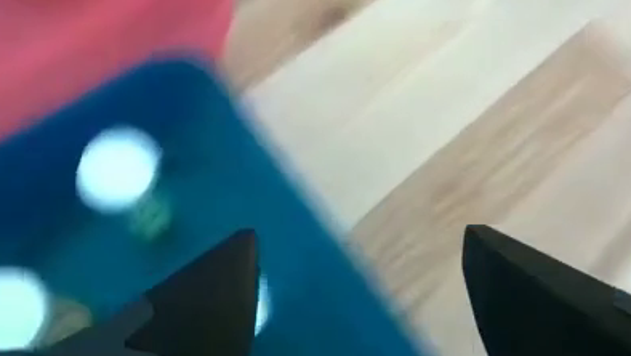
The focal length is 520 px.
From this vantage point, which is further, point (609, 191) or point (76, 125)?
point (609, 191)

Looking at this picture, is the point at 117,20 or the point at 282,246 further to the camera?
the point at 117,20

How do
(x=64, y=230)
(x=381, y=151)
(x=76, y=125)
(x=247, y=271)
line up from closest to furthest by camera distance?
(x=247, y=271), (x=76, y=125), (x=64, y=230), (x=381, y=151)

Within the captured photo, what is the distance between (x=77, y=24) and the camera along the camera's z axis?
26.7 centimetres

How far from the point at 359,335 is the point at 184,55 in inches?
5.51

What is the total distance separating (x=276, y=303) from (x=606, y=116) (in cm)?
20.5

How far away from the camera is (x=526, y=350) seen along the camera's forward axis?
0.08m

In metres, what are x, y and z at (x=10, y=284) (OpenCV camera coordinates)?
(-0.097, 0.034, 0.164)

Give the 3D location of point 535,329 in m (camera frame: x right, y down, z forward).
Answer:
(0.033, 0.022, 0.078)

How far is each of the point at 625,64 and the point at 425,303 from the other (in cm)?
18.4

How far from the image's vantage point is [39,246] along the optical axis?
23.1 cm

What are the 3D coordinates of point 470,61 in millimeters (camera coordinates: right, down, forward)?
(85, -64, 285)

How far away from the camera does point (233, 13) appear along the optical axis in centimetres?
27.9

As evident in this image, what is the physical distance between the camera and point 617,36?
0.30 m

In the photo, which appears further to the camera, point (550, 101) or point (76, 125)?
point (550, 101)

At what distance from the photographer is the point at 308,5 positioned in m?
0.28

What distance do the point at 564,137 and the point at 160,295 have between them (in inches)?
10.14

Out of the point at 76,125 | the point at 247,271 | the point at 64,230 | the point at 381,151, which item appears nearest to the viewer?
the point at 247,271

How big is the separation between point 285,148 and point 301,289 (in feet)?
0.23

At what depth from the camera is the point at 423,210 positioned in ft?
0.84

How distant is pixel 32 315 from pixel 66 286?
0.07 meters

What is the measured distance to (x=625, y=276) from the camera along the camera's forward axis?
0.841 feet

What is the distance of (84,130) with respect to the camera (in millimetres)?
200
